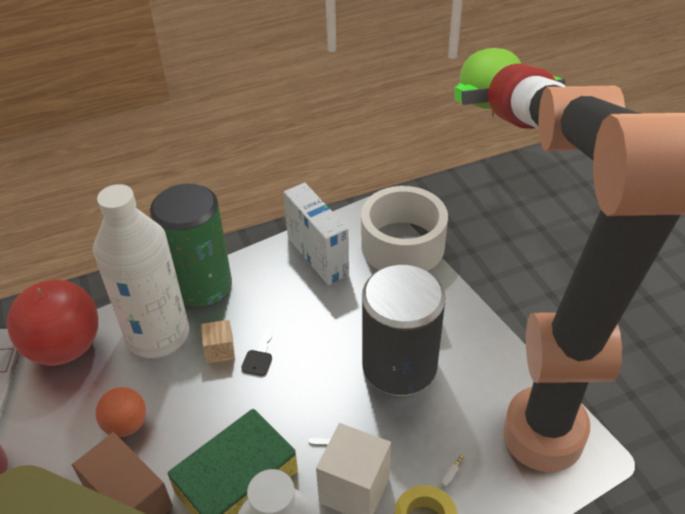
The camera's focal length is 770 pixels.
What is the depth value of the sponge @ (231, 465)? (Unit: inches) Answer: 26 inches
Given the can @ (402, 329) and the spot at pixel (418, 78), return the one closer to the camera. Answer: the can @ (402, 329)
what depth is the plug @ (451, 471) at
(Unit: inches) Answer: 26 inches
